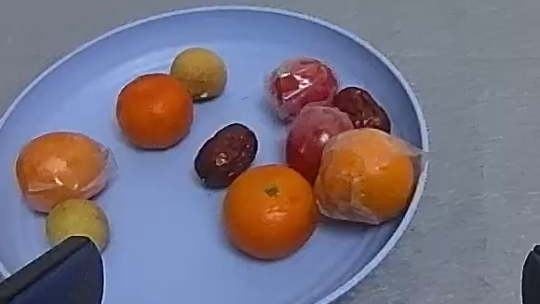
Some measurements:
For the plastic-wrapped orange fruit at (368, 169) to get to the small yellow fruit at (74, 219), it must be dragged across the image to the left.
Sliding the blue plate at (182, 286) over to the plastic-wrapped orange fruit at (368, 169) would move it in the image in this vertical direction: up.
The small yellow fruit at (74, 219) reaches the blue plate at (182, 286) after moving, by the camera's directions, 4.6cm to the right, 2.6cm down and 0.2cm back.
